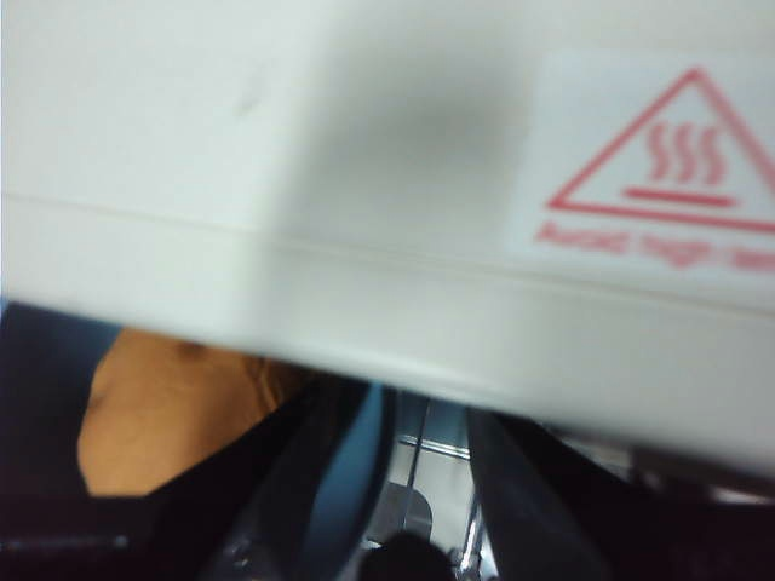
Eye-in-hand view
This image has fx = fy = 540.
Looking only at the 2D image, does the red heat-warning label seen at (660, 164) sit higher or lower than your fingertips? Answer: higher
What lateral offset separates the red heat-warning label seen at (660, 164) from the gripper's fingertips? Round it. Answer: right by 0.03 m
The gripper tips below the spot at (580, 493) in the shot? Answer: no
